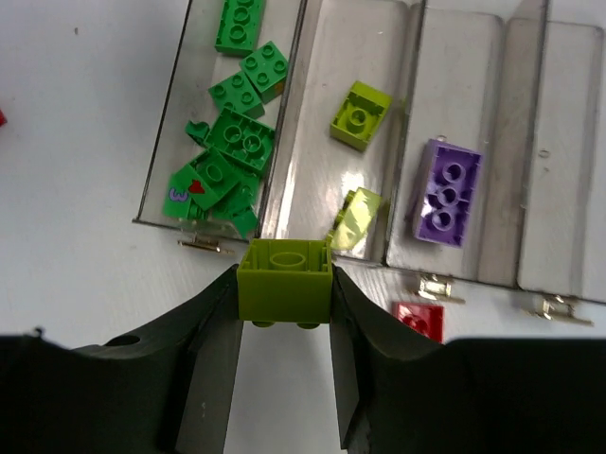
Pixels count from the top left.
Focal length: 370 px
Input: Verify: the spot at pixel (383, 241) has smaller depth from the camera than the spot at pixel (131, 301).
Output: yes
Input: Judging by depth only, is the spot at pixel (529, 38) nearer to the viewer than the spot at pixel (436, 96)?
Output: yes
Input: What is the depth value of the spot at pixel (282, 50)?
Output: 30.8cm
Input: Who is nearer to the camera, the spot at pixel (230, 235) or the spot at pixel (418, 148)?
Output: the spot at pixel (230, 235)
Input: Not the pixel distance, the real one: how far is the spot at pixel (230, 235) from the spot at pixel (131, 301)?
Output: 11.6cm
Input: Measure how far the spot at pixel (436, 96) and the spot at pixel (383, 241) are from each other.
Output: 14.0cm
